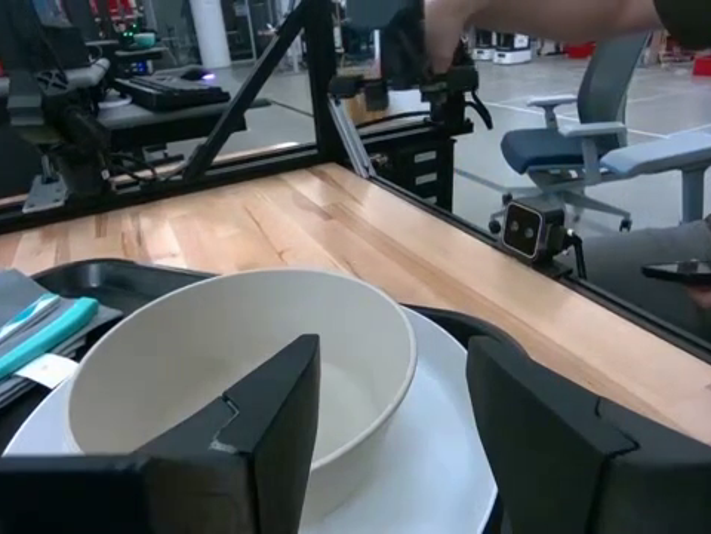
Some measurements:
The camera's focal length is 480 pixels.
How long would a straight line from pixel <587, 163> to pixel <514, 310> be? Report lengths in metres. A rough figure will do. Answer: approx. 1.80 metres
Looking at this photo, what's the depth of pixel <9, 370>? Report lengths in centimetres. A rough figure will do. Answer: approx. 33 centimetres
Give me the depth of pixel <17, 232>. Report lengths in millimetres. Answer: approx. 597 millimetres
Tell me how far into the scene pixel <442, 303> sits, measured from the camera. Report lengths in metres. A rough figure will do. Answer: approx. 0.40 metres
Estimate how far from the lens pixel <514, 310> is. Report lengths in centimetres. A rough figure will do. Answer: approx. 38 centimetres
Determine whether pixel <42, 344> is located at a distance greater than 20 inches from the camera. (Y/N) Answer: N
